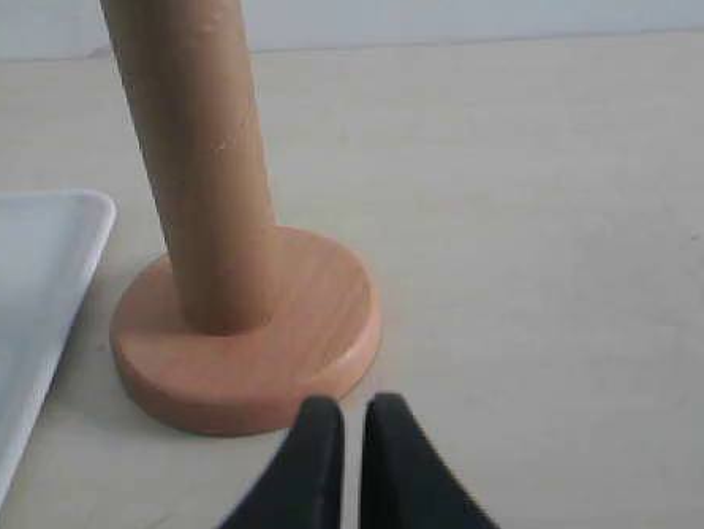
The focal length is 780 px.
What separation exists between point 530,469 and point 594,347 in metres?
0.079

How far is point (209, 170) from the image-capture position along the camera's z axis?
0.305m

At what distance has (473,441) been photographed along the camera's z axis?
12.85 inches

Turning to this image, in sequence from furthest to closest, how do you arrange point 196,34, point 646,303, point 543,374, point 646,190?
point 646,190 > point 646,303 > point 543,374 > point 196,34

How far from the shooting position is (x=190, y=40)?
0.268m

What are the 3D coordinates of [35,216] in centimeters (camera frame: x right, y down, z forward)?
(-19.1, -2.9, 47.4)

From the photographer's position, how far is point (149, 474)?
0.324 m

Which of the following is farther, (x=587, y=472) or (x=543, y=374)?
(x=543, y=374)

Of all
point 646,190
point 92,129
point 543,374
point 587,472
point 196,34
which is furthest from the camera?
point 92,129

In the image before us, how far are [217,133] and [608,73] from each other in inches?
15.61

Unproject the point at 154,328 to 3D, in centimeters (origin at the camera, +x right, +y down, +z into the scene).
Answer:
(-9.2, 3.0, 36.5)

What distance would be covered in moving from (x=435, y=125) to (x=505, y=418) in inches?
10.39

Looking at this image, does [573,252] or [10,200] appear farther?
[10,200]

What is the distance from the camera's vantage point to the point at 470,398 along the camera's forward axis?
34.5 cm

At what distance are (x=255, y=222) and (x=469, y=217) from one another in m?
0.163

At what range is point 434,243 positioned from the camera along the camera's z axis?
43.5 cm

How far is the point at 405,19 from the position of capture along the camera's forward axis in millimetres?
643

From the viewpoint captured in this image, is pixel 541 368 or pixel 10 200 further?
pixel 10 200

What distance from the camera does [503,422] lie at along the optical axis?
33.4 centimetres

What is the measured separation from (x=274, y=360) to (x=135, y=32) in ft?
0.488

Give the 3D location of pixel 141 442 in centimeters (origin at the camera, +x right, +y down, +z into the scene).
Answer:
(-9.0, 7.6, 33.7)

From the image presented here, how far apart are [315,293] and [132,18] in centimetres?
16.0

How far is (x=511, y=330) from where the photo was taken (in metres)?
0.377
